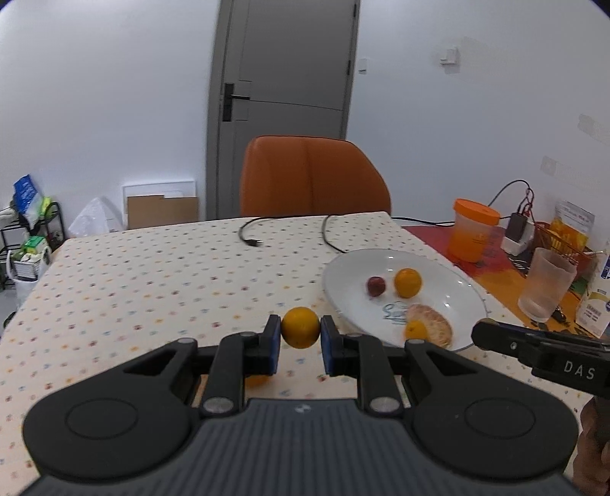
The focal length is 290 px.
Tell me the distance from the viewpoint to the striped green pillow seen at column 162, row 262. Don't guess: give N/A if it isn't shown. N/A
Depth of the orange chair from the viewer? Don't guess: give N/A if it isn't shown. 77.9 cm, roughly.
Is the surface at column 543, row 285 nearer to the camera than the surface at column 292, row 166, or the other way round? Pretty sure it's the surface at column 543, row 285.
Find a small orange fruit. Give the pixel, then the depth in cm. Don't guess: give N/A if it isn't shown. column 416, row 330, 27.4 cm
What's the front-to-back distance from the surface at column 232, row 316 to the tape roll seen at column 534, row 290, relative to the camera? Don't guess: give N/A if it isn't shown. N/A
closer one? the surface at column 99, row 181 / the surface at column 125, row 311 Going with the surface at column 125, row 311.
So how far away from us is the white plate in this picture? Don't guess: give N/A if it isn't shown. That's 36.5 cm.
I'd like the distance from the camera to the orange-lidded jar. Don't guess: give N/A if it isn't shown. 47.6 cm from the camera.
